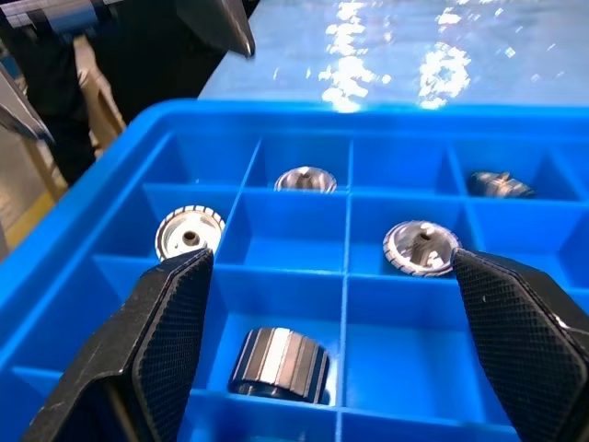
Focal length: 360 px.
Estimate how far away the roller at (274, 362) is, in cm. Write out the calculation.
Physical span: about 3.3 cm
Edges: (238, 358), (328, 369)
Span in the image = sqrt((328 - 238)^2 + (369 - 358)^2) = 91 px
Distance from the camera = focal length * physical span / span in the image = 360 * 3.3 / 91 = 13.1 cm
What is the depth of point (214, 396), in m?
0.113
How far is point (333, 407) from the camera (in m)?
0.105
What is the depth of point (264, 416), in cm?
11.5
